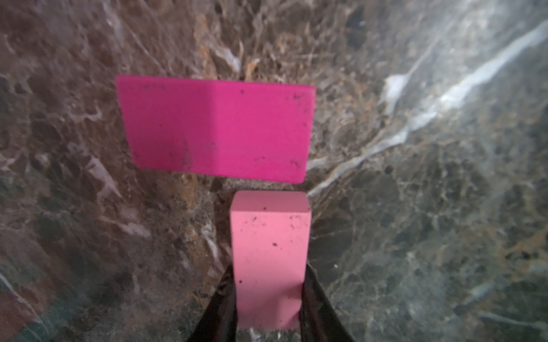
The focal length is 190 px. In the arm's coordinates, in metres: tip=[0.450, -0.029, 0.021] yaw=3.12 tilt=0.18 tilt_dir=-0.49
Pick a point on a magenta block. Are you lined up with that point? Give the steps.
Magenta block: pixel (217, 130)
Where the gripper would land: (269, 274)
Error right in the picture ≈ -0.015 m
Error up in the picture ≈ 0.070 m
Picture right, in the arm's axes = (cos(yaw), sin(yaw)) = (cos(3.12), sin(3.12)) = (-1.000, 0.022)
Picture up, in the arm's axes = (-sin(yaw), cos(yaw)) = (-0.022, -1.000)
Move = error right · picture right + error up · picture up = -0.015 · (-1.000, 0.022) + 0.070 · (-0.022, -1.000) = (0.013, -0.070) m
New position = tip + move = (0.450, -0.029) + (0.013, -0.070) = (0.463, -0.099) m
Distance to move = √(0.013² + (-0.070)²) = 0.071 m
Lined up (within 0.02 m)? 0.071 ≥ 0.02, so no
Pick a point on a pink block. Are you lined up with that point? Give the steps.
Pink block: pixel (268, 251)
Where the gripper would land: (269, 274)
Error right in the picture ≈ 0.001 m
Error up in the picture ≈ 0.027 m
Picture right, in the arm's axes = (cos(yaw), sin(yaw)) = (cos(3.12), sin(3.12)) = (-1.000, 0.022)
Picture up, in the arm's axes = (-sin(yaw), cos(yaw)) = (-0.022, -1.000)
Move = error right · picture right + error up · picture up = 0.001 · (-1.000, 0.022) + 0.027 · (-0.022, -1.000) = (-0.002, -0.027) m
New position = tip + move = (0.450, -0.029) + (-0.002, -0.027) = (0.448, -0.056) m
Distance to move = √((-0.002)² + (-0.027)²) = 0.027 m
Lined up (within 0.02 m)? 0.027 ≥ 0.02, so no
